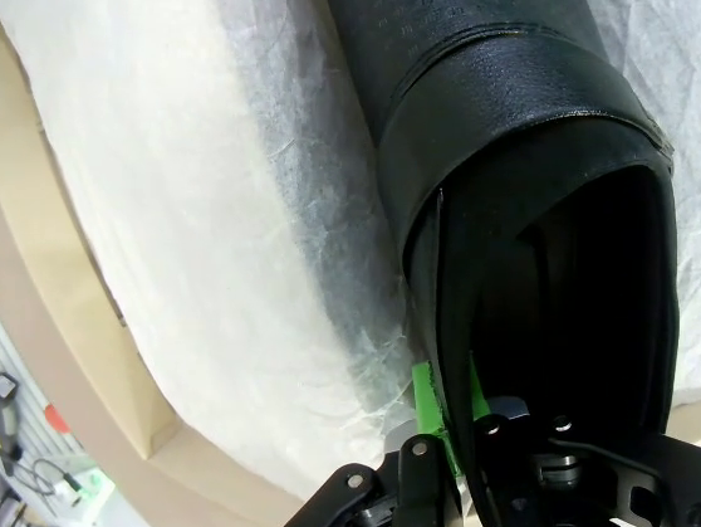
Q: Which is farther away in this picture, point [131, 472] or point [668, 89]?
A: point [131, 472]
